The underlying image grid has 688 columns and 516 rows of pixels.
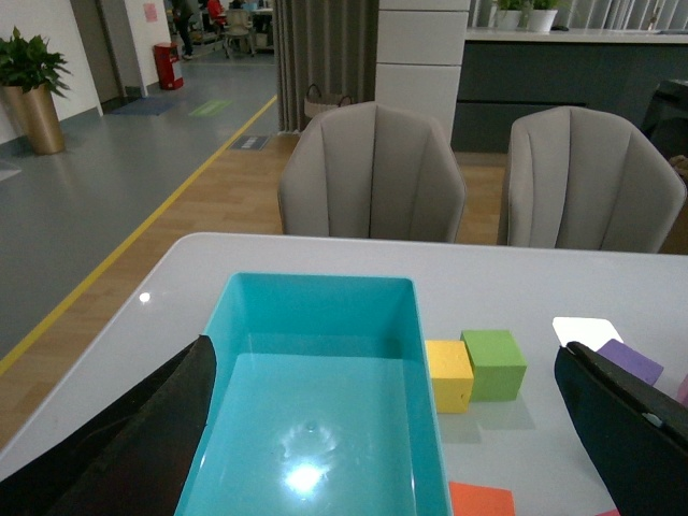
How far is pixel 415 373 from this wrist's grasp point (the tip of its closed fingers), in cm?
38.5

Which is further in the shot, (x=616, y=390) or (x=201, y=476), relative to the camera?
(x=201, y=476)

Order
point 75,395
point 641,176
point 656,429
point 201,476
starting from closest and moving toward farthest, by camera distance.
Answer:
point 656,429, point 201,476, point 75,395, point 641,176

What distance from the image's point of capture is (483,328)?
63.9cm

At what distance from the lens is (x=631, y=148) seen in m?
0.968

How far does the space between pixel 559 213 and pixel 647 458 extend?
1032 mm

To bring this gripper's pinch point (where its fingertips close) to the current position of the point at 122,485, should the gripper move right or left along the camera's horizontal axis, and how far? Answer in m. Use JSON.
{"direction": "left", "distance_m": 0.043}

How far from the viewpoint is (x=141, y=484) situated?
7.1 cm

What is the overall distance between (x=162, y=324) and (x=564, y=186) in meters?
0.894

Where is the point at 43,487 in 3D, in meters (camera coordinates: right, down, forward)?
(-0.041, 0.030, 0.058)

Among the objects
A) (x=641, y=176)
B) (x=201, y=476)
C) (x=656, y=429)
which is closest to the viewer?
(x=656, y=429)

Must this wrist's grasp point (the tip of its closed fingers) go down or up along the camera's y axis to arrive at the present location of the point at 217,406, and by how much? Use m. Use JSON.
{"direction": "down", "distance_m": 0.145}

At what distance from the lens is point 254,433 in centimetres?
47.9

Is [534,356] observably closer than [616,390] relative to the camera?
No

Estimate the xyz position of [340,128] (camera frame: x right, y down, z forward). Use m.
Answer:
(-0.007, -0.310, 0.979)

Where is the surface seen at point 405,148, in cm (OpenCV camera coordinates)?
(14.3, -26.4, 98.0)

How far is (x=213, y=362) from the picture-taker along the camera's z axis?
10.1 cm

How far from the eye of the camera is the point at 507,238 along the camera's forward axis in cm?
101.0

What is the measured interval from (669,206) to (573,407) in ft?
3.625

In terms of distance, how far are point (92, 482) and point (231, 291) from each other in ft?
1.627

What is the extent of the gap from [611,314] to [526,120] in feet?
1.638

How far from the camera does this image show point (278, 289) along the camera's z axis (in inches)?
22.40

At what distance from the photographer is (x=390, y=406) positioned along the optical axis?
0.508 m

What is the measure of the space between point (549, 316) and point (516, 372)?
22.5cm

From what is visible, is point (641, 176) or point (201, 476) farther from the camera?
point (641, 176)

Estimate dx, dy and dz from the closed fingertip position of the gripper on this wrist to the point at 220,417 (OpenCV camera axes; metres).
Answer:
(-0.151, 0.157, 0.394)

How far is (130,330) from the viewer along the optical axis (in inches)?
24.87
